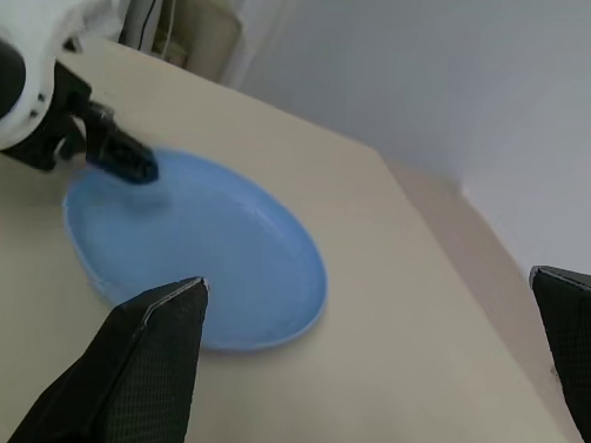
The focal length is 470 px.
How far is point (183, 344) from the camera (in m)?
0.085
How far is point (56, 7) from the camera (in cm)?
24.1
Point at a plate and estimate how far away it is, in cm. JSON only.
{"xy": [266, 260], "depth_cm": 38.7}
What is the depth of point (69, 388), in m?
0.060
